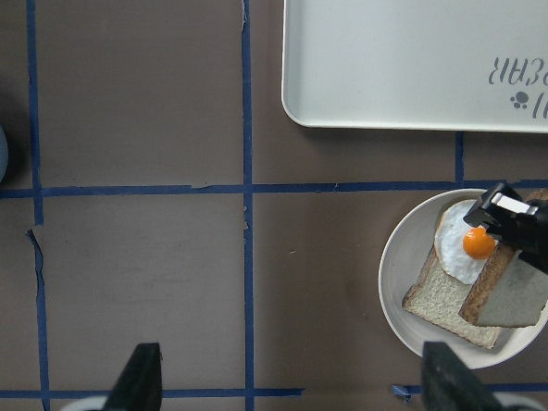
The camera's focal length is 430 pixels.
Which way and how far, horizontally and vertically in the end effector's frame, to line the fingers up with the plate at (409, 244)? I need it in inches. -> right 6.5 inches and down 1.1 inches
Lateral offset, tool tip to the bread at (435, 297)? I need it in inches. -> right 7.4 inches
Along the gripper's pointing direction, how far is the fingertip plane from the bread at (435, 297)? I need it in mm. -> around 309 millimetres
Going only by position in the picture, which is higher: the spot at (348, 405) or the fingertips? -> the fingertips
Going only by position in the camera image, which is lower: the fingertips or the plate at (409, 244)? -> the fingertips
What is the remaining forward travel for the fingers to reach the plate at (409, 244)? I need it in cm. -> around 32.6 centimetres
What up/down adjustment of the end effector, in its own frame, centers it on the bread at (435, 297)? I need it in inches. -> down 3.3 inches
